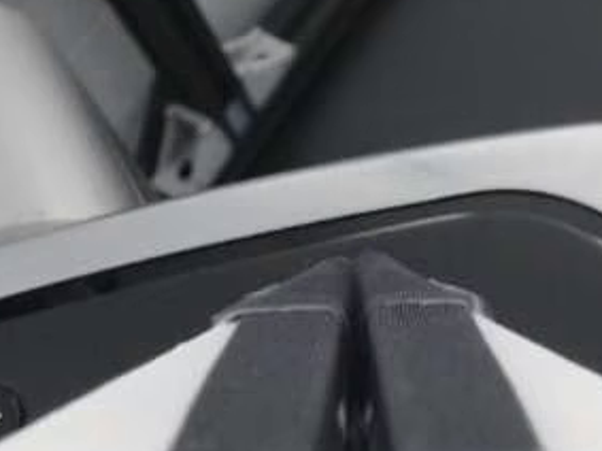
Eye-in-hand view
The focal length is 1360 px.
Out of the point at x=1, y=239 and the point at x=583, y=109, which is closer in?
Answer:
the point at x=1, y=239
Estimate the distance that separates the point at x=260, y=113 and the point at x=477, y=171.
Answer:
13.0 in
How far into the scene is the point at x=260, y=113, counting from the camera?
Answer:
20.3 in
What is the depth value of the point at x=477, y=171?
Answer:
7.4 in
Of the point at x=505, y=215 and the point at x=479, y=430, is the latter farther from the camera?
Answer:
no
